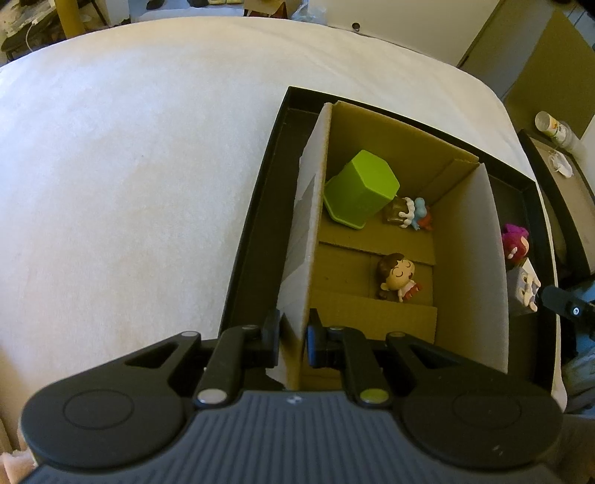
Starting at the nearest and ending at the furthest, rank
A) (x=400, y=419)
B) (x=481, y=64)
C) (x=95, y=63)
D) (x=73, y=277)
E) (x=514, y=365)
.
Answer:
(x=400, y=419) → (x=73, y=277) → (x=514, y=365) → (x=95, y=63) → (x=481, y=64)

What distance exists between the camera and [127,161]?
265 millimetres

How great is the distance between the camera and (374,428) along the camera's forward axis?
0.048m

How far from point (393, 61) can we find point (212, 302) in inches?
19.80

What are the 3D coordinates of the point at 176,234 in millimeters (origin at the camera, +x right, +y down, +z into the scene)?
(-109, -15, 244)

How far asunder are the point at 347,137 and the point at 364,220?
77 mm

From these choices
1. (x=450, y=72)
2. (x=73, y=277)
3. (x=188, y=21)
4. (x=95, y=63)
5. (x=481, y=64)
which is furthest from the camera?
(x=481, y=64)

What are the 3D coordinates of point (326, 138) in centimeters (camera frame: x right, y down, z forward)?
(2.1, -7.1, 16.7)

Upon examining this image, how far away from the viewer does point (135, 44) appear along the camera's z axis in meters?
0.345

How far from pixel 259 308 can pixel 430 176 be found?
0.668ft

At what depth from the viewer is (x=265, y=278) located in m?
0.241

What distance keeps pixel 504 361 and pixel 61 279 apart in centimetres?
39.2

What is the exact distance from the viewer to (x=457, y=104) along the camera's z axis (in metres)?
0.390

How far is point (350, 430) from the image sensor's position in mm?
48

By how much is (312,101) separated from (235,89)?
106 mm

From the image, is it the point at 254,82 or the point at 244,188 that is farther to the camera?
the point at 254,82

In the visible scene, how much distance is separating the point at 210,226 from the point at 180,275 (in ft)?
0.177

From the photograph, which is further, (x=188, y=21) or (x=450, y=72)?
(x=450, y=72)

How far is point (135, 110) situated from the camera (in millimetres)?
293

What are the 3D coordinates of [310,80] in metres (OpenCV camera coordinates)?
(0.024, -0.245, 0.349)

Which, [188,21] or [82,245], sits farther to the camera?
[188,21]

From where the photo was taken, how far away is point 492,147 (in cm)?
36.6

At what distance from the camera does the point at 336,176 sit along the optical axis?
234 mm
